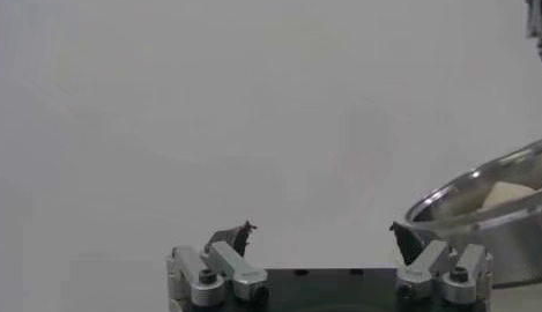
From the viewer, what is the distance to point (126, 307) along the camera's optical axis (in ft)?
2.285

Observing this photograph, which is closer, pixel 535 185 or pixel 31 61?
pixel 535 185

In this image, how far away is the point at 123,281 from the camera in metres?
0.700

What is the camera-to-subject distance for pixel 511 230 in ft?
1.021

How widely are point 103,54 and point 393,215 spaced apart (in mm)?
623

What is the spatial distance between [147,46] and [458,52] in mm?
621

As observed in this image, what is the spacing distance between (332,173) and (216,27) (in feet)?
1.179

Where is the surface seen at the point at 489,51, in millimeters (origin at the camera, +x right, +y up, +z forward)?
(461, 220, 756)

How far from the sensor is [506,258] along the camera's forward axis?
31.8cm

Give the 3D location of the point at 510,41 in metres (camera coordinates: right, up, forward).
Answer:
(0.511, 0.245, 0.761)

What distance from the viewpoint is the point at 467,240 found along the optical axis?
343 millimetres

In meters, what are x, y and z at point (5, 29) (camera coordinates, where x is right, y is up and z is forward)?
(-0.479, 0.229, 0.716)

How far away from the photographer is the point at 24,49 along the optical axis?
2.352 ft

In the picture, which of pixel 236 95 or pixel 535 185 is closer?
pixel 535 185

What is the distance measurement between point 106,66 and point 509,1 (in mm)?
839

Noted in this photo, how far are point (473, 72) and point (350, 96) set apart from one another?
268 millimetres

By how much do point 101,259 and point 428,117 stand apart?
0.668 m

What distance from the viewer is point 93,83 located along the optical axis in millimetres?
719

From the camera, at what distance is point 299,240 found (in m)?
0.712

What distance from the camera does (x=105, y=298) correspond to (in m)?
0.698
